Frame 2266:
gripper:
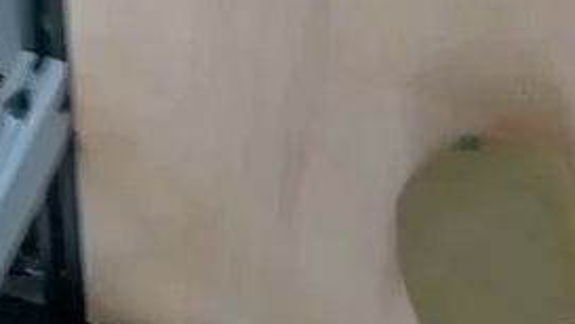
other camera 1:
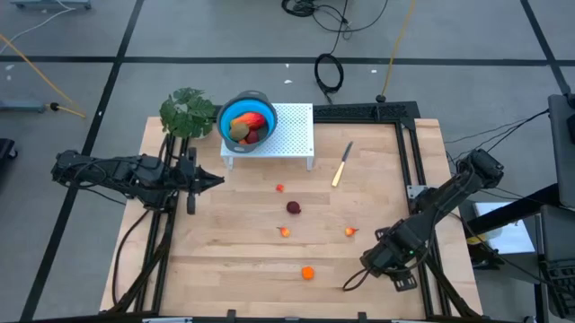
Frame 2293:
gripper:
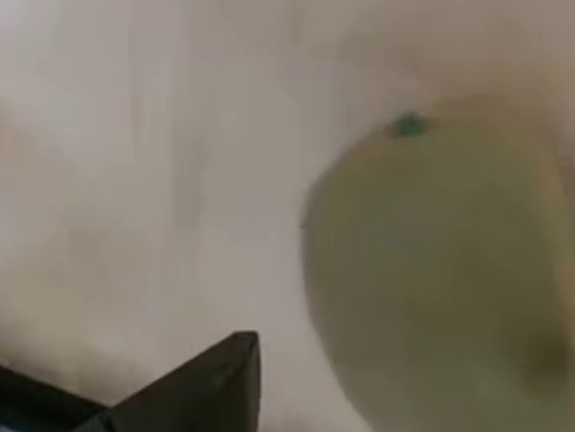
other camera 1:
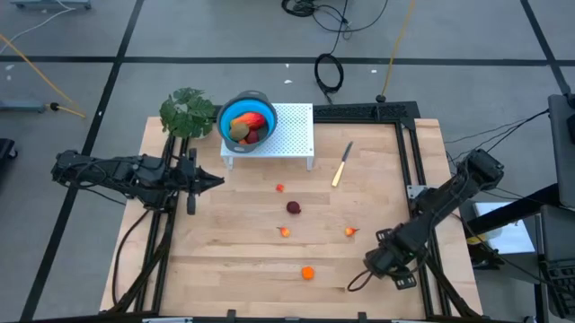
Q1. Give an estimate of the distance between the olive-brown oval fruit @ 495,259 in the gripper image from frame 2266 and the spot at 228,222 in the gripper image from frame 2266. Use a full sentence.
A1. As the crow flies, the olive-brown oval fruit @ 495,259 in the gripper image from frame 2266 to the spot at 228,222 in the gripper image from frame 2266 is 10.5 centimetres.

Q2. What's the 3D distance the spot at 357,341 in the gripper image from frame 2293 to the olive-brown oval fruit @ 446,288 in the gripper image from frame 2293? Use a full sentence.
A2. The distance from the spot at 357,341 in the gripper image from frame 2293 to the olive-brown oval fruit @ 446,288 in the gripper image from frame 2293 is 2.0 centimetres.

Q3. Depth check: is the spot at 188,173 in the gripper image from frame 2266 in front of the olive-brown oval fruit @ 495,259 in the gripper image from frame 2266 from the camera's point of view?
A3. no

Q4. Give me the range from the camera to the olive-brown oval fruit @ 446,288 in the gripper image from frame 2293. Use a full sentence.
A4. The depth of the olive-brown oval fruit @ 446,288 in the gripper image from frame 2293 is 11.4 centimetres.

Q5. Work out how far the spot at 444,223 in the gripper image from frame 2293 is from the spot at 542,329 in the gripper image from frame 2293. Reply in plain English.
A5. Straight-line distance, the spot at 444,223 in the gripper image from frame 2293 to the spot at 542,329 in the gripper image from frame 2293: 2.5 centimetres.

